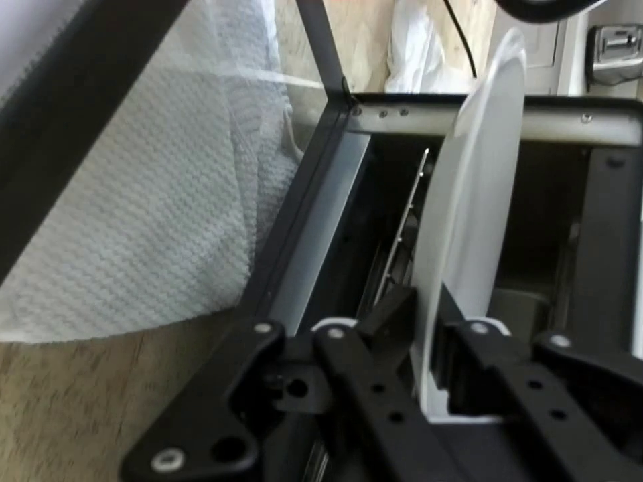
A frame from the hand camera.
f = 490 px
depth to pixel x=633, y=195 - 0.255 m
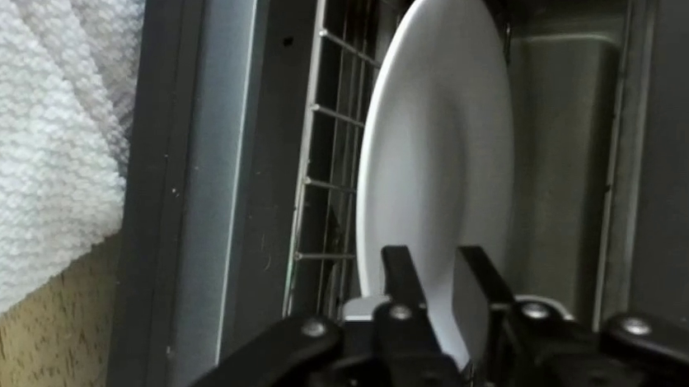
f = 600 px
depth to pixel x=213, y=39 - 0.229 m
